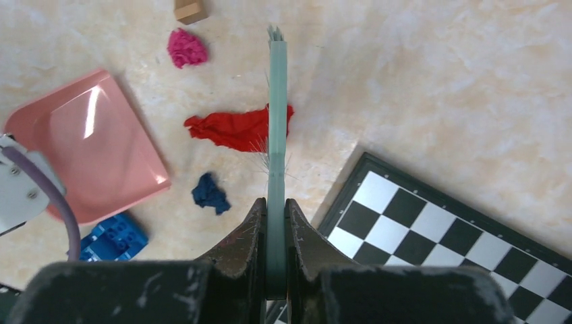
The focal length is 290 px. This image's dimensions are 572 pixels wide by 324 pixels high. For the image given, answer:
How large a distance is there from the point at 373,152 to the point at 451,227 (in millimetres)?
115

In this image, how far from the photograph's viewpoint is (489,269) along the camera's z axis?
1.051ft

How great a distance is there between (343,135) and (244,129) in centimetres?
10.8

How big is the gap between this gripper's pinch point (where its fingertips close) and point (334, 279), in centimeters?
11.7

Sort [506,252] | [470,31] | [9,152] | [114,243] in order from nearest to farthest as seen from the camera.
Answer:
[9,152] < [470,31] < [506,252] < [114,243]

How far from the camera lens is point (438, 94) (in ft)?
0.98

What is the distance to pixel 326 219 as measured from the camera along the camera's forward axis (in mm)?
320

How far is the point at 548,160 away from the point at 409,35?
201 mm

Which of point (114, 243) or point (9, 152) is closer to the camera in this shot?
point (9, 152)

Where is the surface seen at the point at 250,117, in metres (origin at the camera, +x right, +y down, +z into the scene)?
(-0.039, -0.051, 0.316)

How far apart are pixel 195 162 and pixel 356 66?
205 mm

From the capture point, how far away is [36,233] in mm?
375

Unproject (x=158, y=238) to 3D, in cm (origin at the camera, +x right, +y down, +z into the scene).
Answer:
(-16.0, 9.3, 36.4)

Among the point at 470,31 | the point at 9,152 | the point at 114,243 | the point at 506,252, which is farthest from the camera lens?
the point at 114,243

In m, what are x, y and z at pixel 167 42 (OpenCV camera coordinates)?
(-0.125, -0.127, 0.305)

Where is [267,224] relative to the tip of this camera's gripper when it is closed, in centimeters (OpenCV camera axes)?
(-0.3, 0.3, -3.7)

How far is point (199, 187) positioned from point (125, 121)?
0.366 ft

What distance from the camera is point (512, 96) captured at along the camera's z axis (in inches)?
11.58

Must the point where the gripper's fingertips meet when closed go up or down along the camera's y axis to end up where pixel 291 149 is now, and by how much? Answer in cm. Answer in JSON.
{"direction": "up", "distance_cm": 3.7}

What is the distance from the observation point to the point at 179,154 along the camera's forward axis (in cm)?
33.5

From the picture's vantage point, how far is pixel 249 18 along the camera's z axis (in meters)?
0.29

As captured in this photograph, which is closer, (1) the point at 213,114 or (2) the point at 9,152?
(2) the point at 9,152

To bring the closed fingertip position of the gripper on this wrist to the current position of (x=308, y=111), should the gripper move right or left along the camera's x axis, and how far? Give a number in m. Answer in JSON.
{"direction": "right", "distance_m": 0.028}

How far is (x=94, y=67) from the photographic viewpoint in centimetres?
31.6

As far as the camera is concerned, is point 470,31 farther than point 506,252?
No

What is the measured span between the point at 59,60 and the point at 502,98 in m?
0.47

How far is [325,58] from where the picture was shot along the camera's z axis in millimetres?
298
